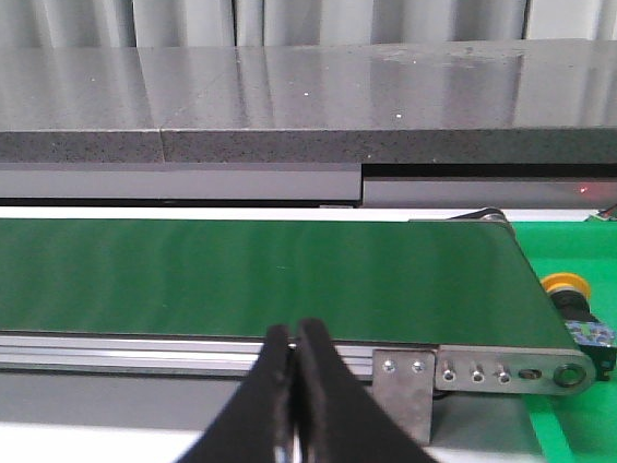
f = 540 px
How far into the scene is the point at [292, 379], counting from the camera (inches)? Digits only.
3.5

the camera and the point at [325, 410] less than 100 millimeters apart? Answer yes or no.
yes

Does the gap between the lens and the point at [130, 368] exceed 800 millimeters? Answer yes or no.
no

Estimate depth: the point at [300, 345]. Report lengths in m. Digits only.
0.102

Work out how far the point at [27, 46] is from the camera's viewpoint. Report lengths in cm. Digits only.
120.2

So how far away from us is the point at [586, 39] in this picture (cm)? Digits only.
108.2

